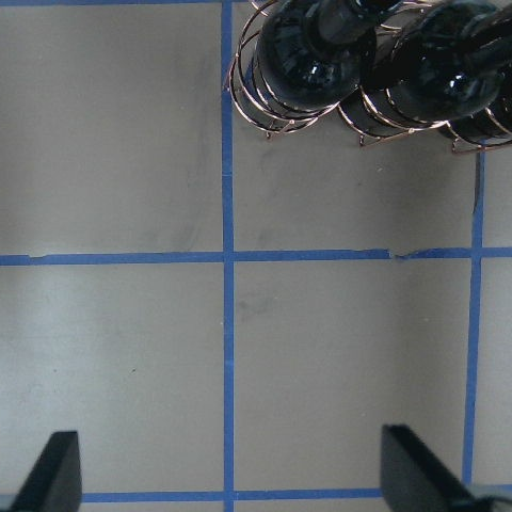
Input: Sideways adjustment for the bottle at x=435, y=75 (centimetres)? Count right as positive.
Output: 13.5
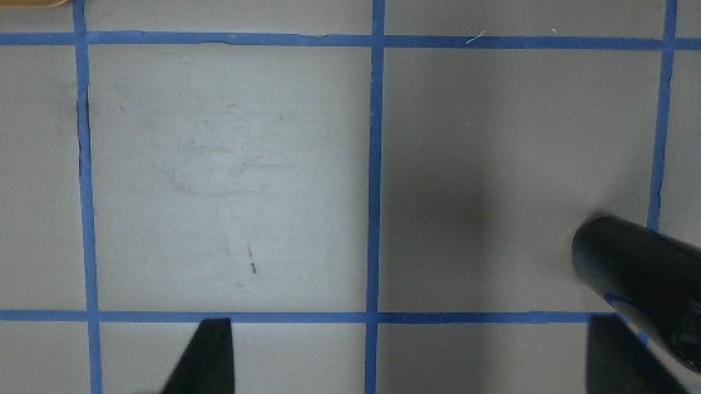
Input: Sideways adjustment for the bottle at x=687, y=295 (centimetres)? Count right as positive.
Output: 18.3
